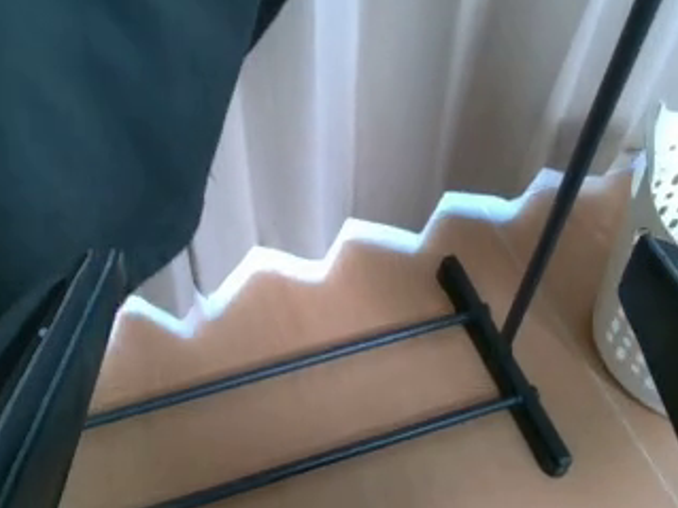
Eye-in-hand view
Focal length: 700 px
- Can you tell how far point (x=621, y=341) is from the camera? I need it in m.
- Somewhere near 1.057 m.
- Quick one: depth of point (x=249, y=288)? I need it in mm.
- About 1222 mm.
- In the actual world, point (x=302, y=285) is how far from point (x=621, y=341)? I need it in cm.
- approx 52.5 cm
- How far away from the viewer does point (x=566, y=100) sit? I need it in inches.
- It's roughly 46.5 in from the lens.
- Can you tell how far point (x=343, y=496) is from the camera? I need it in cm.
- I'd estimate 97.4 cm.
